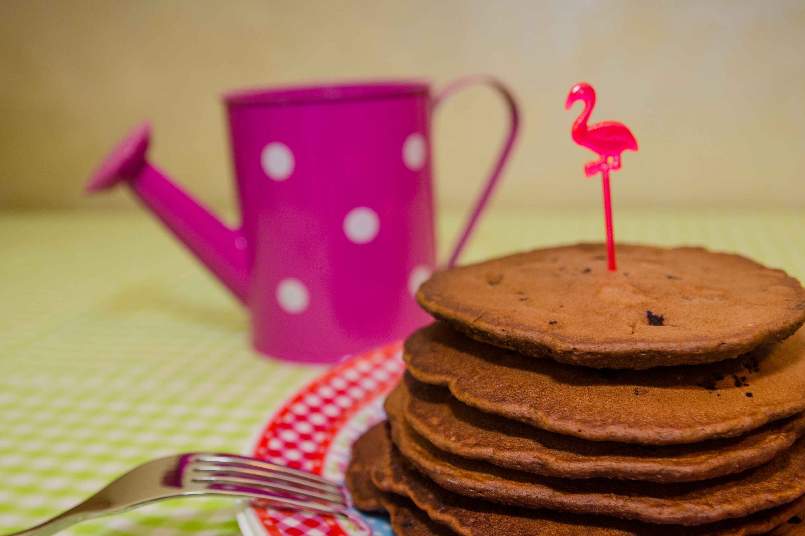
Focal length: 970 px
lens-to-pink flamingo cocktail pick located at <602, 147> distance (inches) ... 11
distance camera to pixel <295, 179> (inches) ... 15
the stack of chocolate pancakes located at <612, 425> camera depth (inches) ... 9
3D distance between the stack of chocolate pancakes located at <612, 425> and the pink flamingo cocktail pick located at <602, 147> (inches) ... 4
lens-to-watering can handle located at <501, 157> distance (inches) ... 16
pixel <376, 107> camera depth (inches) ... 14
